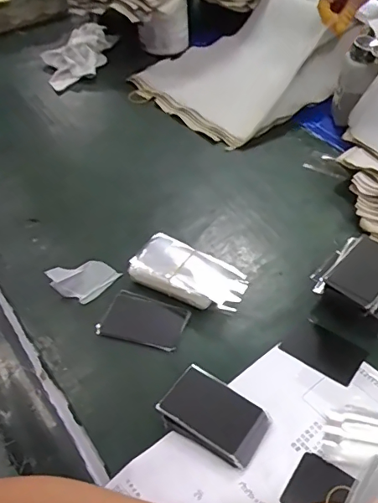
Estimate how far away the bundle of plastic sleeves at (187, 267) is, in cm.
55.8
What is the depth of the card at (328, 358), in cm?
51.7
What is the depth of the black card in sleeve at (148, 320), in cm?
53.1
